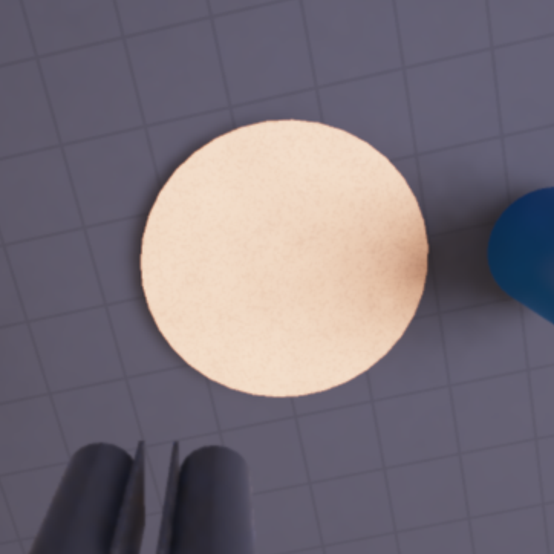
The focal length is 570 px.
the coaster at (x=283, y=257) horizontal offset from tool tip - 3.1 cm to the right
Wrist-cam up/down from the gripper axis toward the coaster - up
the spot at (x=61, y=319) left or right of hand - left
